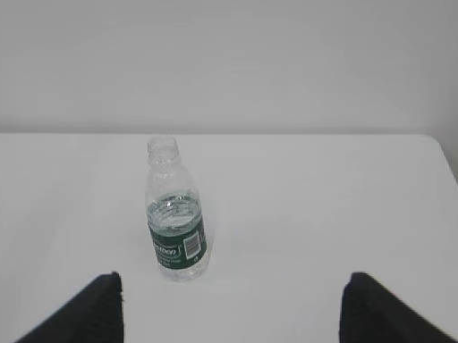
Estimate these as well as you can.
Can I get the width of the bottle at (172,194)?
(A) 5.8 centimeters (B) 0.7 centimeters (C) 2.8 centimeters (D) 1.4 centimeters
A
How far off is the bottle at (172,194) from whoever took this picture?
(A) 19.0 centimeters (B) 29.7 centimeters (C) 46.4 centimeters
C
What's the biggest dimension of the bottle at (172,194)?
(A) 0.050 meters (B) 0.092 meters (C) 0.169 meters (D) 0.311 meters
C
